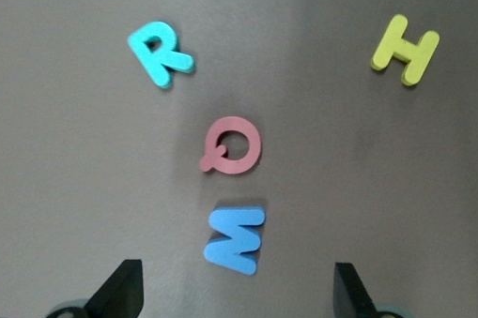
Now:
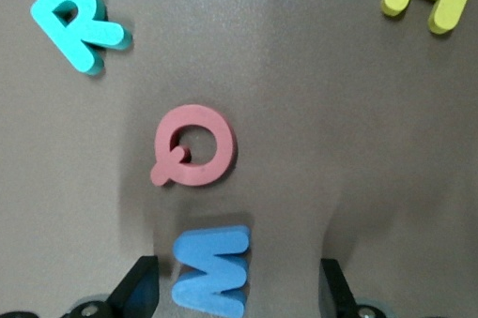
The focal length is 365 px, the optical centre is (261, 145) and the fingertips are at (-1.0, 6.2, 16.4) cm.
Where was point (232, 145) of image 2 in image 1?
[260, 148]
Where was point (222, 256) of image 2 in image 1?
[243, 226]
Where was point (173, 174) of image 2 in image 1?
[215, 164]
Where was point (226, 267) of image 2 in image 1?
[246, 235]
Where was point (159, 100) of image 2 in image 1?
[210, 111]
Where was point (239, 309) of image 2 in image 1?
[252, 266]
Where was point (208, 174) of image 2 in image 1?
[240, 167]
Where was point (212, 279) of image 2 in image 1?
[235, 243]
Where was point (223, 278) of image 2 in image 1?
[242, 242]
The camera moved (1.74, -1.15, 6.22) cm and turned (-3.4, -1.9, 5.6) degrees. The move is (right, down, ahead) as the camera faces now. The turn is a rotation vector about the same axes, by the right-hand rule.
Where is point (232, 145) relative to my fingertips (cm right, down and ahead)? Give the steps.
In image 1: (260, 148)
Lens distortion: small
Without the rotation = (260, 148) rotated by (3.4, 1.9, -5.6) degrees = (271, 126)
Disparity in x = 271 - 232 = 39 px
Pixels from centre = 271 - 261 = 10 px
Depth = (focal length * move right - pixels from centre * move ahead) / disparity = (365 * 1.74 - 10 * 6.22) / 39 = (635.1 - 62.2) / 39 = 572.9 / 39 = 14.7 cm
Right of the camera = (x - centre x) * depth / focal length = (232 - 261) * 14.7 / 365 = -1.2 cm
Down from the camera = (y - centre y) * depth / focal length = (145 - 145) * 14.7 / 365 = 0.0 cm
Offset = (right, down, depth) - fingertips = (-1.2, 0.0, 14.7) - (-1.0, 6.2, 16.4) = (-0.2, -6.2, -1.7) cm
Between the fingers? no
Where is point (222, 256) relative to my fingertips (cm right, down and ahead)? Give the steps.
In image 1: (243, 226)
Lens distortion: small
Without the rotation = (243, 226) rotated by (3.4, 1.9, -5.6) degrees = (262, 204)
Disparity in y = 204 - 256 = -52 px
Pixels from centre = 204 - 145 = 59 px
Depth = (focal length * move down - pixels from centre * move ahead) / disparity = (365 * (-1.15) - 59 * 6.22) / (-52) = (-419.75 - 366.98) / (-52) = -786.73 / (-52) = 15.1 cm
Right of the camera = (x - centre x) * depth / focal length = (222 - 261) * 15.1 / 365 = -1.6 cm
Down from the camera = (y - centre y) * depth / focal length = (256 - 145) * 15.1 / 365 = 4.6 cm
Offset = (right, down, depth) - fingertips = (-1.6, 4.6, 15.1) - (-1.0, 6.2, 16.4) = (-0.6, -1.6, -1.3) cm
Between the fingers? maybe
